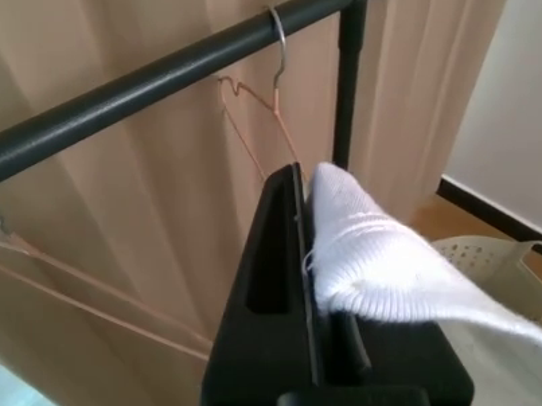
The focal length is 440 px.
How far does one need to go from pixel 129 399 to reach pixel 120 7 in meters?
0.802

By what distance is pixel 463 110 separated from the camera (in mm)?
1477

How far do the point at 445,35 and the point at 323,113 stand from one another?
0.448m

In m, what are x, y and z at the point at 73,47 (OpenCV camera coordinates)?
(-0.206, -0.162, 0.457)

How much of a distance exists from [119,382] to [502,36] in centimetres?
135.7

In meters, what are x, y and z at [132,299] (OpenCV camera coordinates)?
(-0.241, 0.167, 0.766)

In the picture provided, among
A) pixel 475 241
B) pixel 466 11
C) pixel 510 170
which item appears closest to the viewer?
pixel 466 11

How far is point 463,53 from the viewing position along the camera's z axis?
47.80 inches

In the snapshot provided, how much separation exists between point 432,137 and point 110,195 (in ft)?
3.684

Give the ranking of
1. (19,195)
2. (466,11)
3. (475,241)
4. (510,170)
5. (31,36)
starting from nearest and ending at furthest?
(31,36) → (19,195) → (466,11) → (475,241) → (510,170)

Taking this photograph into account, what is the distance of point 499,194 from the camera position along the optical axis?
1.589 meters

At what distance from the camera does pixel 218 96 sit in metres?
0.643

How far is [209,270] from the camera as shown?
888 mm

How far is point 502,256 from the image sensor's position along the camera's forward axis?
1264mm

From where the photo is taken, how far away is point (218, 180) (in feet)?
2.484

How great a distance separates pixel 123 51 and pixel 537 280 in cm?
119.4

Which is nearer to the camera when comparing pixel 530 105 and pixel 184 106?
pixel 184 106

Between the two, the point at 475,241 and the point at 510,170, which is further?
the point at 510,170

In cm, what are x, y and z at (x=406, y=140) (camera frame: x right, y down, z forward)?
(38.5, -17.9, 125.3)

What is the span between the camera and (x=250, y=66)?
66.2 cm

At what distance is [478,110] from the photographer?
57.64 inches

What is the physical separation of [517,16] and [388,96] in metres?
0.553
